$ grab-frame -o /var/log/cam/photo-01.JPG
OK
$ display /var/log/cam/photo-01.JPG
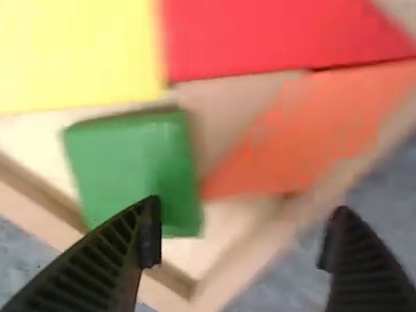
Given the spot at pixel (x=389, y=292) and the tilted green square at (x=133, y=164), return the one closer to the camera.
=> the spot at pixel (x=389, y=292)
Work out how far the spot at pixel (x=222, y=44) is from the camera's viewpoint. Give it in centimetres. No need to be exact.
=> approximately 12 cm
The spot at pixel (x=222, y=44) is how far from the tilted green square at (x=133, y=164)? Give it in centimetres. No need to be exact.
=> approximately 4 cm
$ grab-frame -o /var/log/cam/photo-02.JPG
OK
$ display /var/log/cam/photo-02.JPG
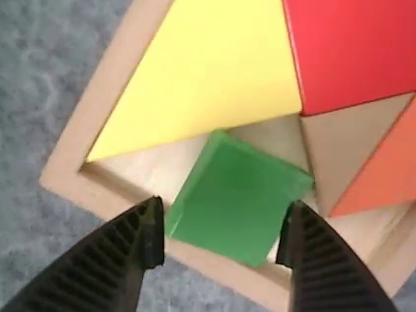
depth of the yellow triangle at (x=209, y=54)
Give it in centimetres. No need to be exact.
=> approximately 13 cm
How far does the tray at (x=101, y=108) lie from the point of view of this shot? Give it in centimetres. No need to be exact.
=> approximately 14 cm
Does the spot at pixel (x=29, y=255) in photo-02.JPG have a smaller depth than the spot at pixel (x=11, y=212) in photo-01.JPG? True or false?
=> false
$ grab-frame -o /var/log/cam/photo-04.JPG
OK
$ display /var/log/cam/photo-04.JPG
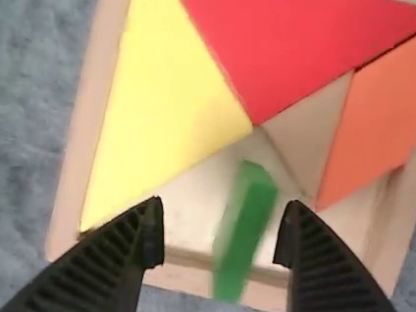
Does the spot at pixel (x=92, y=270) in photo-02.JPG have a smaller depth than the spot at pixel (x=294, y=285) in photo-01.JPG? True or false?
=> true
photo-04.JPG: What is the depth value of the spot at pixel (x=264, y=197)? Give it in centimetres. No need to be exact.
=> approximately 14 cm
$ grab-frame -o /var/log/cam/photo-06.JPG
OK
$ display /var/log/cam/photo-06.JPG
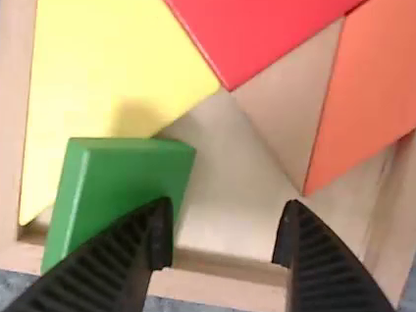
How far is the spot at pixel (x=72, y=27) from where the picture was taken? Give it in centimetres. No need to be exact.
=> approximately 11 cm
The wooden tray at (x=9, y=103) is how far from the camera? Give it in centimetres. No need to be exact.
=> approximately 12 cm
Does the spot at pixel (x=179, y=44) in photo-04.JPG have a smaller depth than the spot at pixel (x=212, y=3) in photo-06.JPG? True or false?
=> false
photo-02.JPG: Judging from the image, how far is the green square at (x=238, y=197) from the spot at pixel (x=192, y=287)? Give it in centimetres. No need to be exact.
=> approximately 4 cm
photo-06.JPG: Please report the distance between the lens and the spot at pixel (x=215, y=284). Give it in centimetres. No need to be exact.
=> approximately 13 cm
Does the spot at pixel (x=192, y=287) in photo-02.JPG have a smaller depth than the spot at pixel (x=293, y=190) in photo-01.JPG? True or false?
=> false
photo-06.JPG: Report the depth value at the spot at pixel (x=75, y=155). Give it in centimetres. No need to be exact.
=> approximately 10 cm
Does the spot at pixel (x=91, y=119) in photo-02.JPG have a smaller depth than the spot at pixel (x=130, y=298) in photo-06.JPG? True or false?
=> false
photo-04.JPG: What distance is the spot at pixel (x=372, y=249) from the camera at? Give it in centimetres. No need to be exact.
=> approximately 16 cm
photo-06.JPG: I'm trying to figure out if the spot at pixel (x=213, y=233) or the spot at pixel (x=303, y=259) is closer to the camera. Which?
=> the spot at pixel (x=303, y=259)
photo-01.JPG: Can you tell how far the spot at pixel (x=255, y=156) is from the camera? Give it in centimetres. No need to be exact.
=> approximately 13 cm
